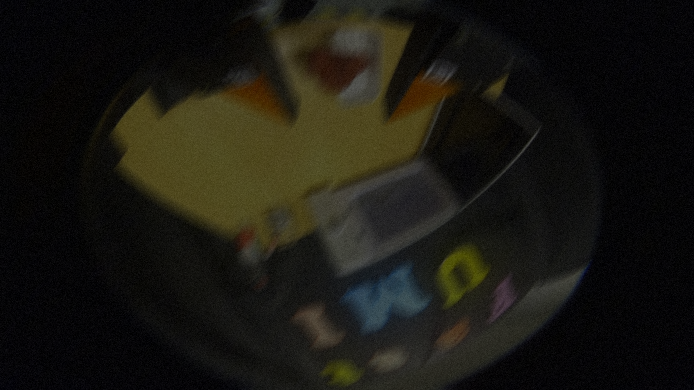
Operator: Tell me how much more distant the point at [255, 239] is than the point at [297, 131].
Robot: 14.3 cm
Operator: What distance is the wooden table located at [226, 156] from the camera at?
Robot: 24.6 cm
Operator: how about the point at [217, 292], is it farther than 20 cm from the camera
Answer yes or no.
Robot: yes
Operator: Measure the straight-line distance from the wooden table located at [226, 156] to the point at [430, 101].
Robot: 29.3 cm
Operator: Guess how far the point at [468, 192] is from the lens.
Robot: 39.0 cm
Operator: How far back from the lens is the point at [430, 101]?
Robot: 9.6 cm
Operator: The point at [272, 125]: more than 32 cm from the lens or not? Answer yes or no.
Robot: no
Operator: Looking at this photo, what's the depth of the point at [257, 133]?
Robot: 24.1 cm
